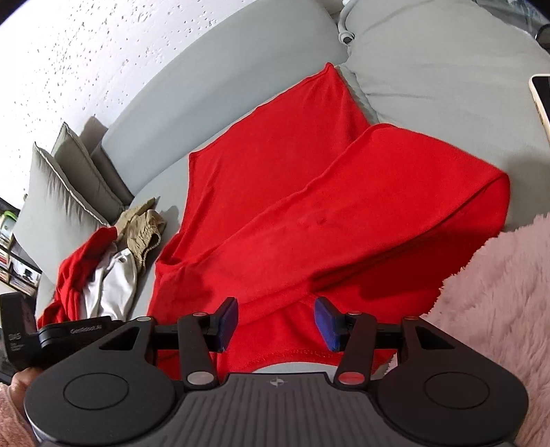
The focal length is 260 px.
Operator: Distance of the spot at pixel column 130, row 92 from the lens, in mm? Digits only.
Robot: 722
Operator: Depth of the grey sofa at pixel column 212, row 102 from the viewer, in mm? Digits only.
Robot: 645
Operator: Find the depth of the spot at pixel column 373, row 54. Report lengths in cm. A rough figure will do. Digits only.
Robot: 37
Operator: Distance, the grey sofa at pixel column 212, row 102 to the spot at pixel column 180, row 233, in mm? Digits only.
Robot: 425
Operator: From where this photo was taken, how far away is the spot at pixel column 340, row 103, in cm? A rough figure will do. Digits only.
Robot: 39
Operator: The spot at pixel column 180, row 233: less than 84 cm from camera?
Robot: yes
